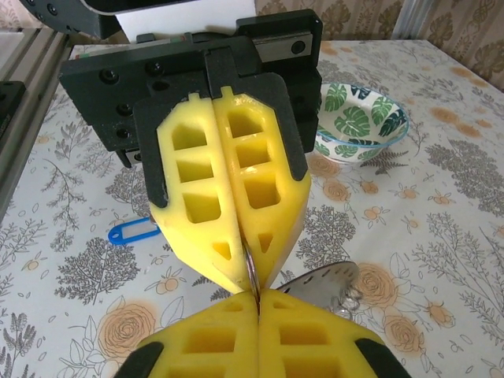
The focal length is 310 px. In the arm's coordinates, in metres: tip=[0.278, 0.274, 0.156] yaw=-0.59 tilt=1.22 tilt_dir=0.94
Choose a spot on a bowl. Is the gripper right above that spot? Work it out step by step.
Bowl: at (361, 122)
Going straight down, the gripper lands at: (258, 305)
Gap right in the image ≈ 0.147 m
Gap up in the image ≈ 0.286 m
Image right, in the arm's axes = (cos(yaw), sin(yaw)) = (cos(-0.59), sin(-0.59)) = (0.831, -0.556)
Image up, in the arm's axes = (-sin(yaw), cos(yaw)) = (0.556, 0.831)
Move = gap right × image right + gap up × image up = 0.147 × (0.831, -0.556) + 0.286 × (0.556, 0.831) = (0.281, 0.156) m
New position = tip + move = (0.278, 0.274) + (0.281, 0.156) = (0.559, 0.430) m
Length of the move = √(0.281² + 0.156²) = 0.321 m
Lined up (within 0.02 m)? 0.321 ≥ 0.02, so no
